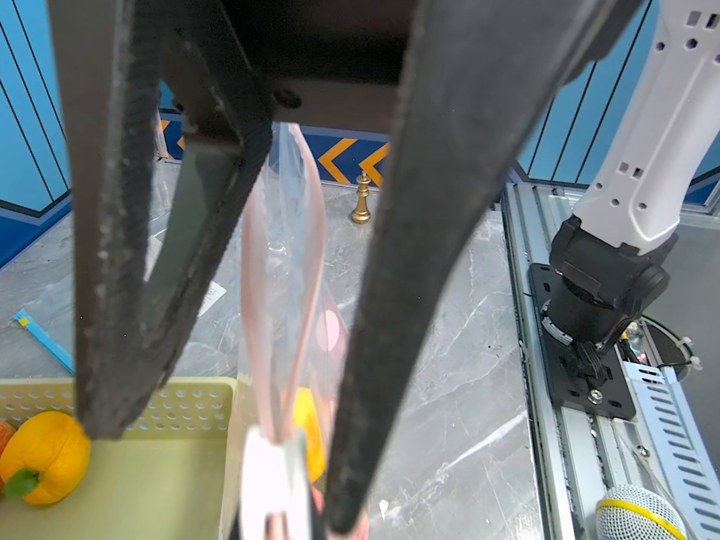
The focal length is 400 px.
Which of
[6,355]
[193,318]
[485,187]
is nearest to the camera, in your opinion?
[485,187]

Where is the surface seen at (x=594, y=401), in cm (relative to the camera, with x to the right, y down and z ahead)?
(22.2, 11.8, 46.2)

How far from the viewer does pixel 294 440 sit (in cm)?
9.2

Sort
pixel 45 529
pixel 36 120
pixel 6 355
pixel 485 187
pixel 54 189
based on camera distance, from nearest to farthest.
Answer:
pixel 485 187
pixel 45 529
pixel 6 355
pixel 36 120
pixel 54 189

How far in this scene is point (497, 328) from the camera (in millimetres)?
531

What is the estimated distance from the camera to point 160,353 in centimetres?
7.5

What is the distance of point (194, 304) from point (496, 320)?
49.7 centimetres

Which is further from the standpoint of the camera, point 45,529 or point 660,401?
point 660,401

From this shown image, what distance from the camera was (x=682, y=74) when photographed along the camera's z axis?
318 millimetres

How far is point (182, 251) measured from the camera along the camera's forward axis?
8.2 cm

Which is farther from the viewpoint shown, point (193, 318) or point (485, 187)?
point (193, 318)

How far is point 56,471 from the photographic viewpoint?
0.30 metres

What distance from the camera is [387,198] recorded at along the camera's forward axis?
5.0 cm

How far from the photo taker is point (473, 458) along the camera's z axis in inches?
16.30

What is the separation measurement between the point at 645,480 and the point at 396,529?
0.23 m

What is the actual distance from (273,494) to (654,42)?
38.6 cm

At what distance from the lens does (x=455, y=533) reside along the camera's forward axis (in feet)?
1.21

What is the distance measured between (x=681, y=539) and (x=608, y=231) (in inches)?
8.46

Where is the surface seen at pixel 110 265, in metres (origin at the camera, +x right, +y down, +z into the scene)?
(-0.039, -0.001, 0.057)

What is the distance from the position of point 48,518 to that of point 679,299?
727mm

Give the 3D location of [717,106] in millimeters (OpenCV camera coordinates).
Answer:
(239, -107, 324)

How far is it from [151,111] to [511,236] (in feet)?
2.17

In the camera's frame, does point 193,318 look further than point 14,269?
No
